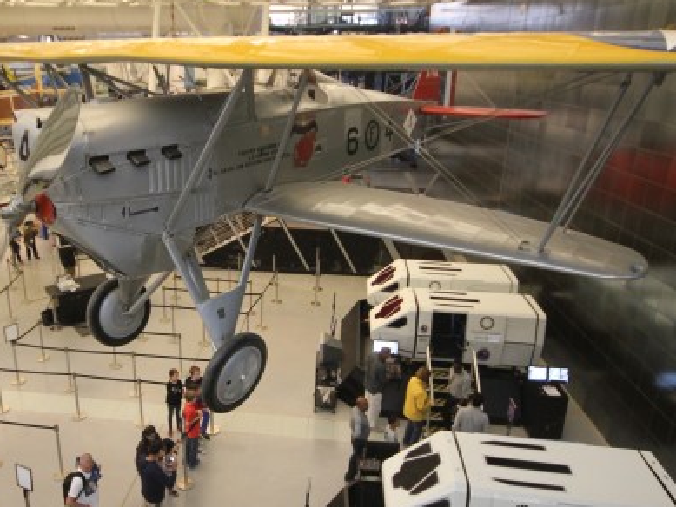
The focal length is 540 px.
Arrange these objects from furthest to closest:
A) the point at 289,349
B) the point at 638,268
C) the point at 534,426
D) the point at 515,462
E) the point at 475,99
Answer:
the point at 475,99
the point at 289,349
the point at 534,426
the point at 515,462
the point at 638,268

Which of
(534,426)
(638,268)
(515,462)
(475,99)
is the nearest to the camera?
(638,268)

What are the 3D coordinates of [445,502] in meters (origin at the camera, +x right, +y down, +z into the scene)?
(0.84, 2.02, 4.71)

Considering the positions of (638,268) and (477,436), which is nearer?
(638,268)

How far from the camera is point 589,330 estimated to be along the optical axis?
840 cm

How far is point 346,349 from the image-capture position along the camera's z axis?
8655mm

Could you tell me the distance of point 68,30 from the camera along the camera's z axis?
73.3 feet

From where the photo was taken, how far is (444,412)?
741cm

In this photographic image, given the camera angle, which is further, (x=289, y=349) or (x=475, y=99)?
(x=475, y=99)

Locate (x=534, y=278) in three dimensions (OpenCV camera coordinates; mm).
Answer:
(3556, 439, 10759)

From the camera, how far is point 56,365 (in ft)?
26.5

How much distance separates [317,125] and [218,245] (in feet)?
17.4

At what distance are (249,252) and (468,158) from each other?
12492mm

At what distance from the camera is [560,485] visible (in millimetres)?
4842

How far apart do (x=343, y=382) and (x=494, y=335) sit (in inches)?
85.5

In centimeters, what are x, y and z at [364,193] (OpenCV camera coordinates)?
(22, -57, 516)

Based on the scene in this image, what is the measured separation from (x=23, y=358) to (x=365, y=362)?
5.41 meters

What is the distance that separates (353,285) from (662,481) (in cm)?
717

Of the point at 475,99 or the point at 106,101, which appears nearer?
the point at 106,101

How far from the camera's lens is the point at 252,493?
5991mm

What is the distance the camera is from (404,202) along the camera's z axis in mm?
4925

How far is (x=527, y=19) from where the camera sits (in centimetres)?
1227

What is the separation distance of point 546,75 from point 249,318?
23.4 ft
